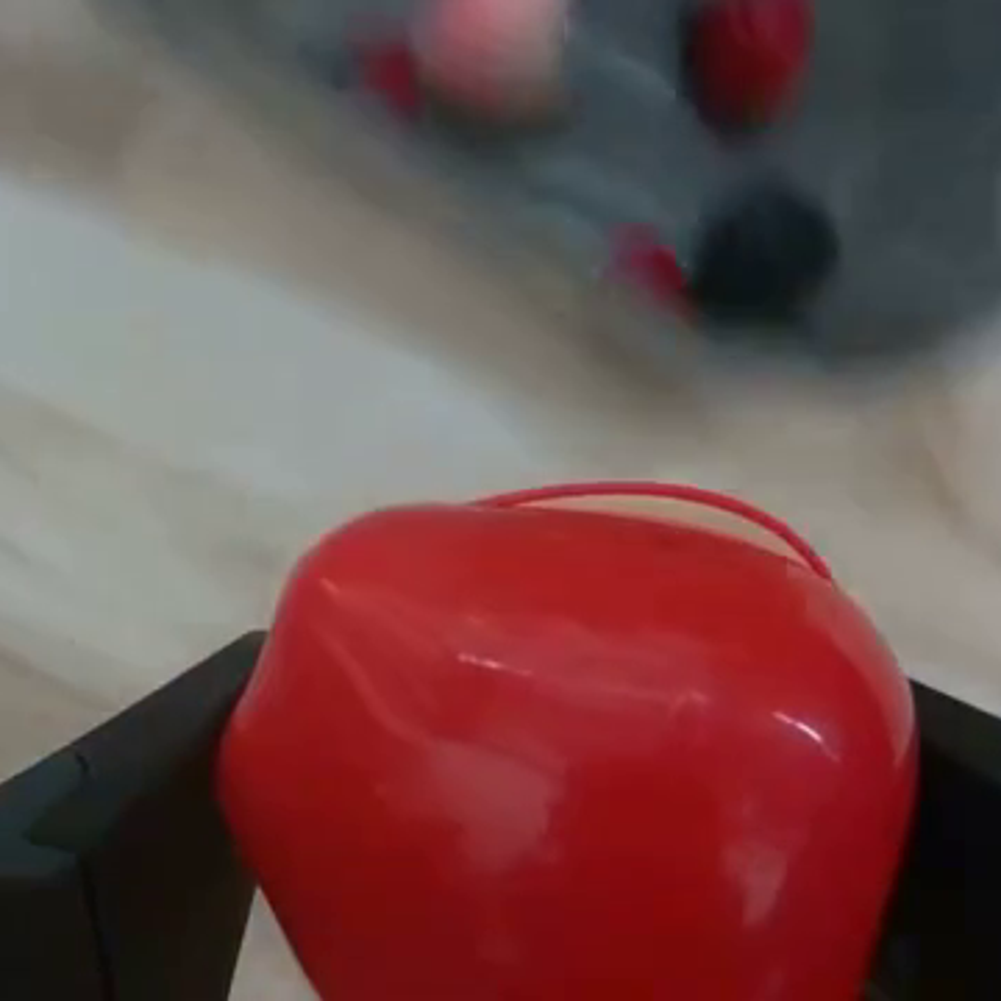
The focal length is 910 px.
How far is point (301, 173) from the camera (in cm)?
19.5
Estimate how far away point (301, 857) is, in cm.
7.5
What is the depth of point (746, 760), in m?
0.07
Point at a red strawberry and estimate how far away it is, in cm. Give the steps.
Pixel: (738, 98)
Edge pixels: (685, 63), (804, 63)
Span in pixels = 804 - 685 = 119 px
True span ≈ 2.3 cm
Distance from the camera = focal length · true span / span in pixels = 910 · 2.3 / 119 = 17.6 cm
